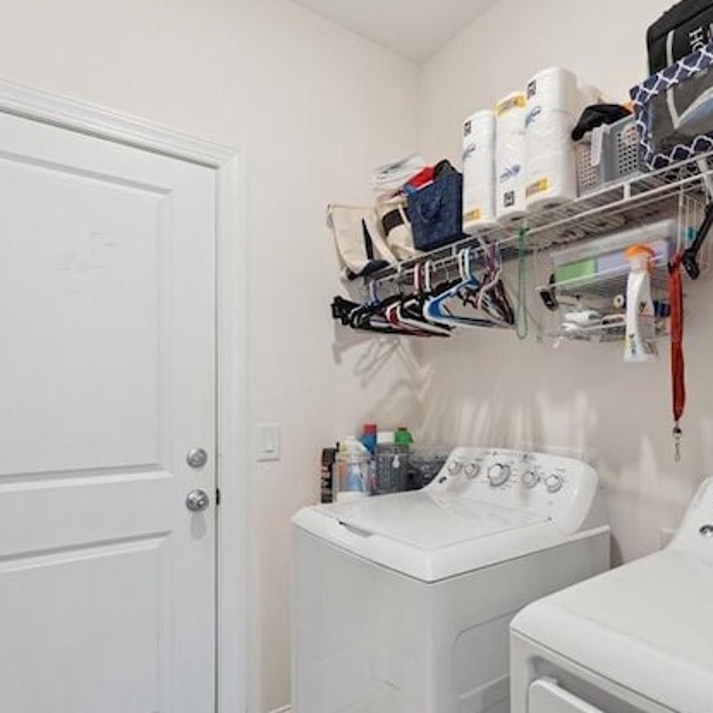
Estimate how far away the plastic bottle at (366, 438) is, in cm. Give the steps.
Opposite edges: (373, 422), (372, 455)
Physical span ≈ 12.4 cm
Apparent span = √((373 - 372)² + (455 - 422)²) = 33 px
Focal length ≈ 560 px
Distance = focal length · physical span / apparent span = 560 · 12.4 / 33 = 210.4 cm
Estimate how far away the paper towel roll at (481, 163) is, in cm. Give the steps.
Opposite edges: (477, 111), (478, 232)
Physical span ≈ 34.3 cm
Apparent span = √((478 - 477)² + (232 - 111)²) = 121 px
Distance = focal length · physical span / apparent span = 560 · 34.3 / 121 = 158.7 cm
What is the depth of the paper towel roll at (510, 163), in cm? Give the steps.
Opposite edges: (511, 93), (510, 218)
Physical span ≈ 33.9 cm
Apparent span = √((511 - 510)² + (218 - 93)²) = 125 px
Distance = focal length · physical span / apparent span = 560 · 33.9 / 125 = 151.9 cm
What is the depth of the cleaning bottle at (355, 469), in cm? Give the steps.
Opposite edges: (351, 437), (351, 499)
Physical span ≈ 22.1 cm
Apparent span = 499 - 437 = 62 px
Distance = focal length · physical span / apparent span = 560 · 22.1 / 62 = 199.6 cm
